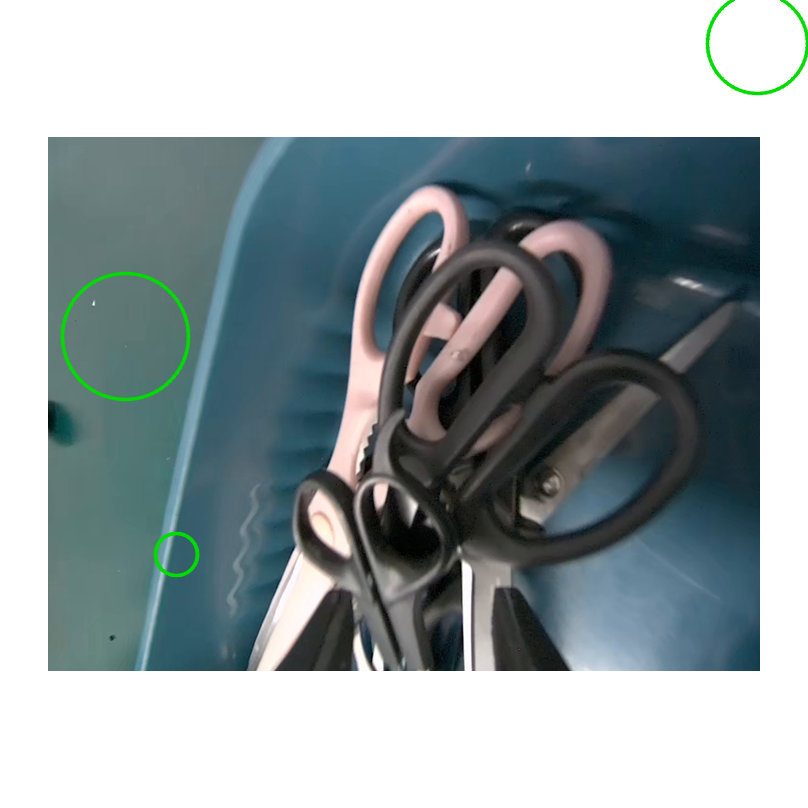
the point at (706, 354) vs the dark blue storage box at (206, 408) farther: dark blue storage box at (206, 408)
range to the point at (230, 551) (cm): 16.1
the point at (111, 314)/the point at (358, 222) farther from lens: point at (111, 314)
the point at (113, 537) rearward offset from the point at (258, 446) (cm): 16.3
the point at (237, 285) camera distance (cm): 11.8
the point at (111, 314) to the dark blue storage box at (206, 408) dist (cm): 24.5
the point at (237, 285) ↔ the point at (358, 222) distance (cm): 4.2
